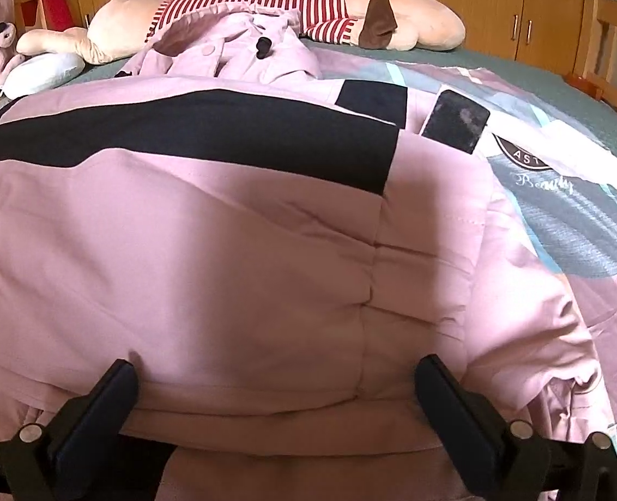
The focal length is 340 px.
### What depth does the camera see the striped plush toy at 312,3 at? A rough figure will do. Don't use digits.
Sixty-seven centimetres.

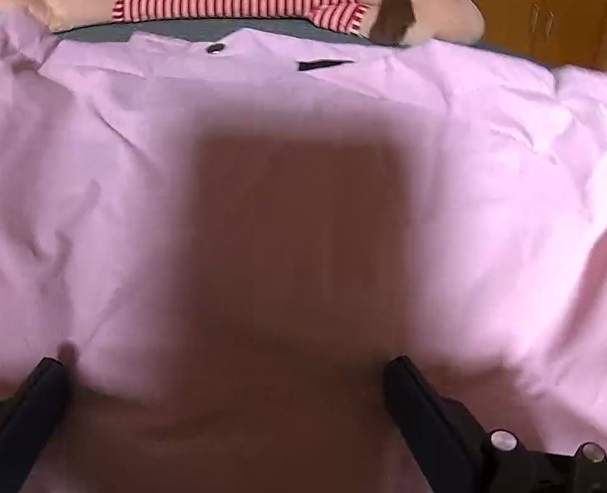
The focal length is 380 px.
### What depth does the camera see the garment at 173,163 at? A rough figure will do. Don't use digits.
Eleven centimetres.

